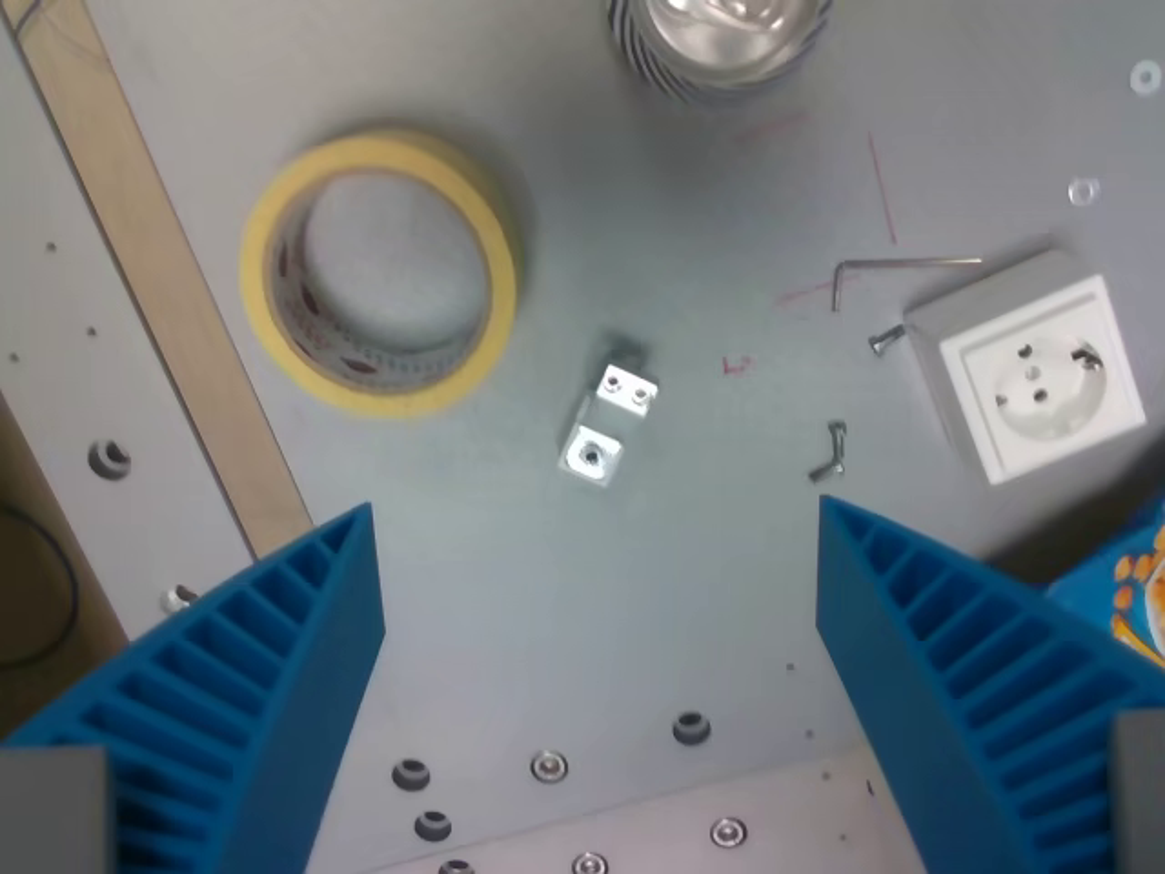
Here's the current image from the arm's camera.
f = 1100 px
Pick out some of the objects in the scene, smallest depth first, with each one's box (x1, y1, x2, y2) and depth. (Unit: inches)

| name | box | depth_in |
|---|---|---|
| white power socket | [907, 251, 1145, 484] | 16.3 |
| yellow tape roll | [240, 131, 519, 417] | 16.7 |
| small white bracket | [559, 364, 659, 486] | 17.5 |
| metal screw | [808, 421, 846, 484] | 18.5 |
| metal screw | [530, 750, 568, 785] | 20.9 |
| metal screw | [710, 818, 748, 849] | 21.3 |

